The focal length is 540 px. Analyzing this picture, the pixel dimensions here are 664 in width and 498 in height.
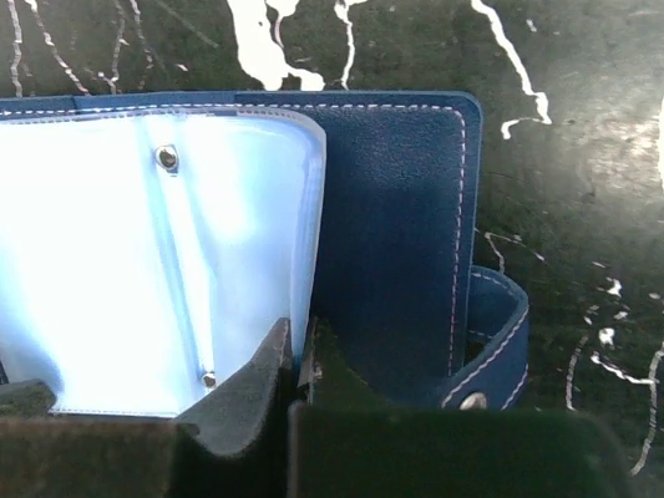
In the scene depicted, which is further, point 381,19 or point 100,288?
point 100,288

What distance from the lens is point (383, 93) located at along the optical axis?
4.83 inches

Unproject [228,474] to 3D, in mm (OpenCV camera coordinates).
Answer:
(-9, 19, 45)

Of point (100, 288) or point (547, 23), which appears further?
point (100, 288)

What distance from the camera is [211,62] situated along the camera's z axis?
0.432 feet

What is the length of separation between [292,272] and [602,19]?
89 millimetres

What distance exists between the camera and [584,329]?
0.440ft

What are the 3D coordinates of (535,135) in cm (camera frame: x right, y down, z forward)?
(4.4, -2.5, 11.9)

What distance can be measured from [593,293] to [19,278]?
6.18 inches

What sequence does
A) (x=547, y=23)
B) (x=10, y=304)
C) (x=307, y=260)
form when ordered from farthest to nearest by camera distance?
(x=10, y=304) > (x=307, y=260) > (x=547, y=23)

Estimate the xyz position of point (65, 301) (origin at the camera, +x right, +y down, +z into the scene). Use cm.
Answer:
(-7.9, 1.6, 15.9)

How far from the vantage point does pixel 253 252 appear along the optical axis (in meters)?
0.144

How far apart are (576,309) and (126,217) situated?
0.119 metres

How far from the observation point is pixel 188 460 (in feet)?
0.122

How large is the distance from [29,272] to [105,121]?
53 mm

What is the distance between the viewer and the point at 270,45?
4.96 inches

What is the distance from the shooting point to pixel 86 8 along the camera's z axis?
5.29 inches

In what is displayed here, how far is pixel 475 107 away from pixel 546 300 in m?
0.051

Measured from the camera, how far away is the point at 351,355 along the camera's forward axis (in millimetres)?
148

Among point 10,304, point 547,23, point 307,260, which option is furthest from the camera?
point 10,304

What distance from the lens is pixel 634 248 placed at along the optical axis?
123mm

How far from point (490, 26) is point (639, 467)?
0.124 metres

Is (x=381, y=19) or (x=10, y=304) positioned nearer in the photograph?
(x=381, y=19)
